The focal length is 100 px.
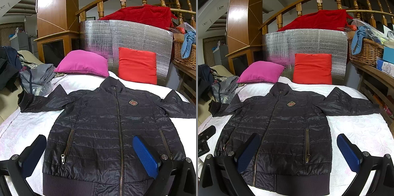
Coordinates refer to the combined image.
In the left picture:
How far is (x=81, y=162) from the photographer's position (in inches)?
9.35

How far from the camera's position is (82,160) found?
244mm

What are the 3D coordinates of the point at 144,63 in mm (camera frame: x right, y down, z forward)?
(449, -339, 863)

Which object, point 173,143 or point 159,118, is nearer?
point 173,143

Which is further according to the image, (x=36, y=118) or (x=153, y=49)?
(x=153, y=49)

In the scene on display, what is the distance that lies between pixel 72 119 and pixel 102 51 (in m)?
0.88

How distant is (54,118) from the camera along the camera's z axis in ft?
1.38

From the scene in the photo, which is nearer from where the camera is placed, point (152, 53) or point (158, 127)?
point (158, 127)

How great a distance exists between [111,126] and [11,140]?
45.0 centimetres

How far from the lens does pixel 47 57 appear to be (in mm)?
942

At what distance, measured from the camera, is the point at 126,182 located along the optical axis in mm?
189

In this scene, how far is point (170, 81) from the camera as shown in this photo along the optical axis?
100.5 cm

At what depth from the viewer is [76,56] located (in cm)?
72.1

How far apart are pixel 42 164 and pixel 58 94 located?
0.34m

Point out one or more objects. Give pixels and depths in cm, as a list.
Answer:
- red pillow (137,65): 87.0 cm
- silver foil panel (131,34): 85.5 cm
- pink pillow (83,63): 67.6 cm
- white bedspread (20,129): 35.7 cm
- dark quilted jacket (106,125): 37.4 cm

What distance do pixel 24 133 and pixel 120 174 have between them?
41.5cm

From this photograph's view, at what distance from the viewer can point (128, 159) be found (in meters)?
0.24

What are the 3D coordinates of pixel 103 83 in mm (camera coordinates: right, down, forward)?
(35, -92, 660)
